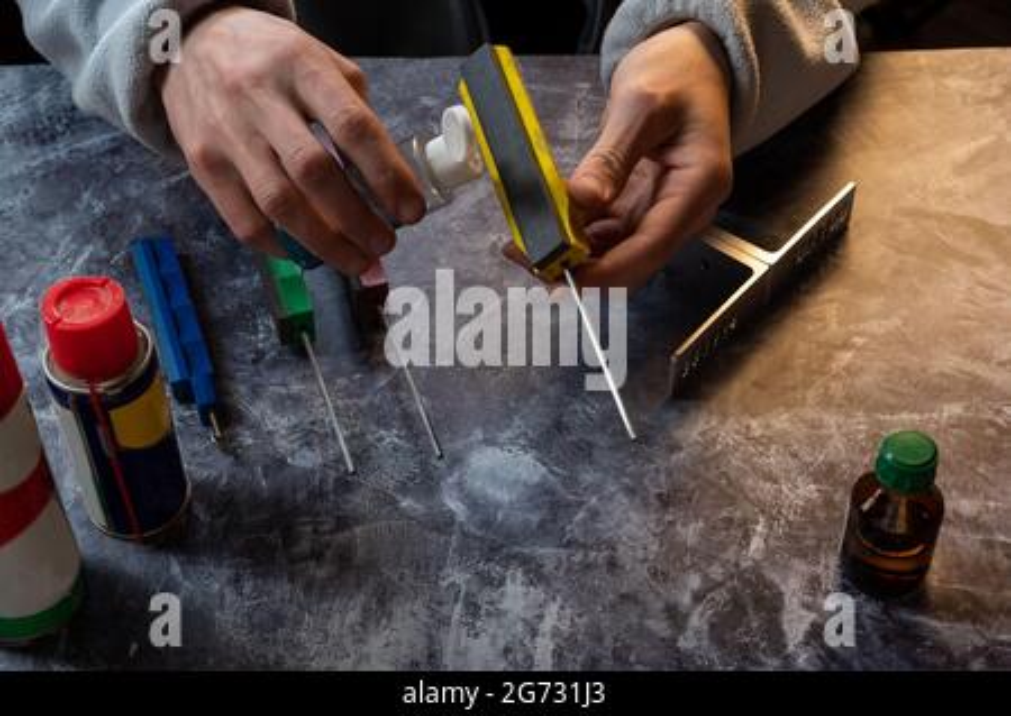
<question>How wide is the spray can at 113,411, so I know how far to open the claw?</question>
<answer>Approx. 48 millimetres.</answer>
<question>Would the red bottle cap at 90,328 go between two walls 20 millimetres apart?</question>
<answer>No.</answer>
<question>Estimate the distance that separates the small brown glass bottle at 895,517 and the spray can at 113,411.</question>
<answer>Approx. 363 millimetres.</answer>
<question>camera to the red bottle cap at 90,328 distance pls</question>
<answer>Approx. 914 millimetres.</answer>
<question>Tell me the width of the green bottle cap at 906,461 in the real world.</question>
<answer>Approx. 29 millimetres.</answer>
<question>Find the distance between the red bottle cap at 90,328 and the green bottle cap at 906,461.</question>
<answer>Approx. 360 millimetres.</answer>
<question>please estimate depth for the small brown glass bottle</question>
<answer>Approx. 985 millimetres.</answer>
